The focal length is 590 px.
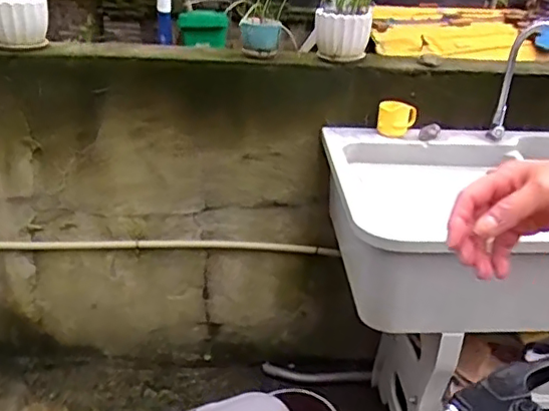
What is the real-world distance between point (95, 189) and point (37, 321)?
0.488 meters

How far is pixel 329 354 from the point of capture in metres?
2.061

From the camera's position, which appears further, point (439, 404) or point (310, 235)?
point (310, 235)

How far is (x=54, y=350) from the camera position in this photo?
73.59 inches

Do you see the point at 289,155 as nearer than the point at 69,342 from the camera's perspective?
Yes

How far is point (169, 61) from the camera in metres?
1.553

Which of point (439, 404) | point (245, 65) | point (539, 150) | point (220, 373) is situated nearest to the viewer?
point (439, 404)

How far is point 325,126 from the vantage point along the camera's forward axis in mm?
1706

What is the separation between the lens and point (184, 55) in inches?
62.93

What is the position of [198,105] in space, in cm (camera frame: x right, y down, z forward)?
(-20.5, -26.8, 162.1)

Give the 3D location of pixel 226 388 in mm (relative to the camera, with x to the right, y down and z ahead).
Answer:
(-164, 625, 2013)

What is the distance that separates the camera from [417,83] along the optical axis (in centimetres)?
169.9

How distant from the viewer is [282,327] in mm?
1980

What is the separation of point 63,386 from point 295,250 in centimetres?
84.4

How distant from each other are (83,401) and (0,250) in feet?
1.728

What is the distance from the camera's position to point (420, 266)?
1112mm

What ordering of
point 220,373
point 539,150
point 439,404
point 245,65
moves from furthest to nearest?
1. point 220,373
2. point 539,150
3. point 245,65
4. point 439,404

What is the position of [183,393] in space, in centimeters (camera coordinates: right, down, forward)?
(-28.4, 58.6, 184.2)

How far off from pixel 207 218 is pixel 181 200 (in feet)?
0.299

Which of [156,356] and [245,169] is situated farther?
[156,356]

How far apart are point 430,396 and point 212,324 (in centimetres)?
81.1

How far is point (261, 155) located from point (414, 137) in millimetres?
433

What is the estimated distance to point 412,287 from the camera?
1.147 meters
